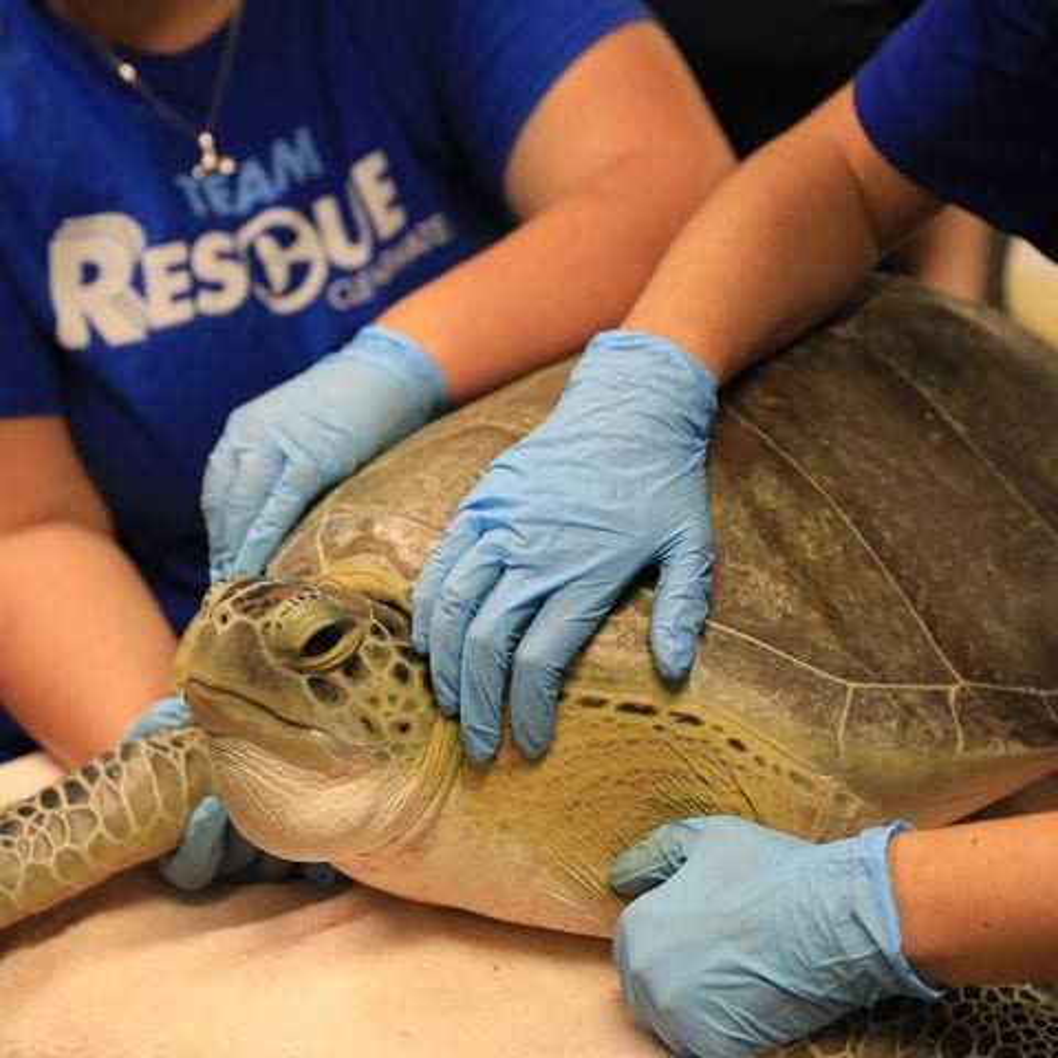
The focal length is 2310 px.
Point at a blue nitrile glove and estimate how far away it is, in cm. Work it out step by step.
Location: (571, 538)
Edges: (466, 746), (686, 358)
Apparent span = √((686 - 466)² + (746 - 358)²) = 446 px
Actual span ≈ 19.0 cm
Distance from the camera = focal length × actual span / apparent span = 2310 × 19.0 / 446 = 98.4 cm
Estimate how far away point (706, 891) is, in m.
0.932
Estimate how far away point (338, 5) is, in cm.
119.8
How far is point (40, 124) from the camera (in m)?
1.137
